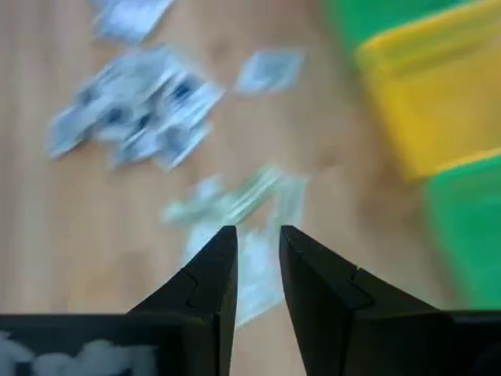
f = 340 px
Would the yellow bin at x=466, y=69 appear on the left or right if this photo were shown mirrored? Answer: Left
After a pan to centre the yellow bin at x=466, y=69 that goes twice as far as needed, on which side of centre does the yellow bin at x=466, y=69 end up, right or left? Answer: Left
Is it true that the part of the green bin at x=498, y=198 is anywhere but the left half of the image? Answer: Yes
